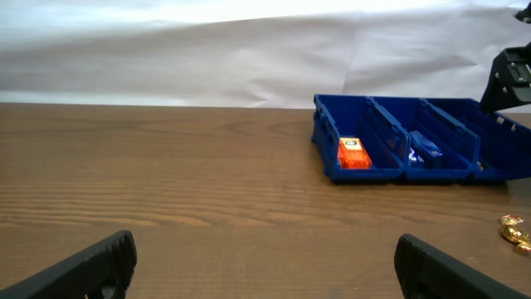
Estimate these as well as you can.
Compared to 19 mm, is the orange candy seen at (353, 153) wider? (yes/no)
yes
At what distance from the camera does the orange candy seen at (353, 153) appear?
Somewhere near 40.1 cm.
